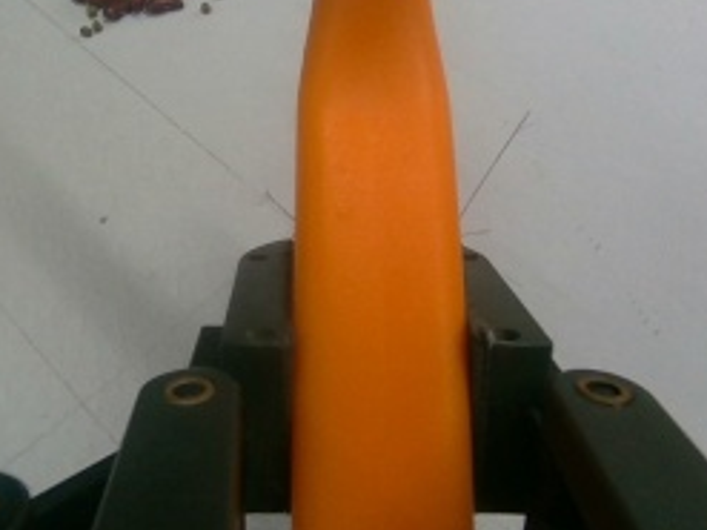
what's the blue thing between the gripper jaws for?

The thing between the jaws is orange, not blue, and its use isn't clear from this view.

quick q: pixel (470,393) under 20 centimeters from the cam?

Yes

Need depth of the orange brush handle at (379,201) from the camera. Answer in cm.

8.9 centimeters

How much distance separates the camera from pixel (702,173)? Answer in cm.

25.3 centimeters

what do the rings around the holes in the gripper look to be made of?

They look like a brassy metal.

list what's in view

A long smooth orange object, dark gripper jaws, a small pile of dark red and brownish bean-like bits, and a pale surface with thin lines on it.

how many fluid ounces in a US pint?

16 US fl oz

